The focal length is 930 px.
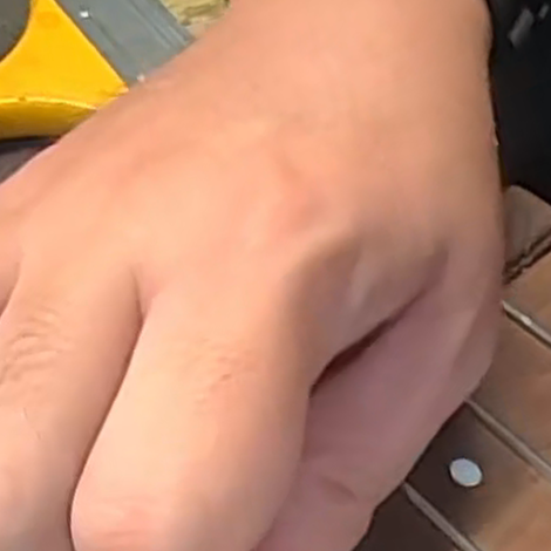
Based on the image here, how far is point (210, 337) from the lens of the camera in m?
0.124

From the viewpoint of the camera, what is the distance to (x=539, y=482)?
0.190 m

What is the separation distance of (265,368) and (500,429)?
8.7 cm

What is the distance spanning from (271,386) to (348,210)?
0.033m

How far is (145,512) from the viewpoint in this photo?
11.1cm

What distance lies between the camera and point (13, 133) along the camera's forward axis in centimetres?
32.0

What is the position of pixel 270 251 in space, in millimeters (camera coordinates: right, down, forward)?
(-1, -3, 132)

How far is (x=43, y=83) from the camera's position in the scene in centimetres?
32.1

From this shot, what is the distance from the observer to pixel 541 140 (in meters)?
0.383

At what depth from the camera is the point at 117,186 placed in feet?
0.470

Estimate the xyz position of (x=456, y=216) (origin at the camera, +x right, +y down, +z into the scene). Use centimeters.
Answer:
(2.9, -0.9, 16.2)

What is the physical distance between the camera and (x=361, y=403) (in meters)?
0.158

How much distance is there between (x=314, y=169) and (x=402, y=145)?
2.0 centimetres

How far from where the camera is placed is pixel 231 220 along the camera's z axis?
0.444ft

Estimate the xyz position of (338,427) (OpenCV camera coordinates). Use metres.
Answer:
(0.010, 0.025, 0.156)
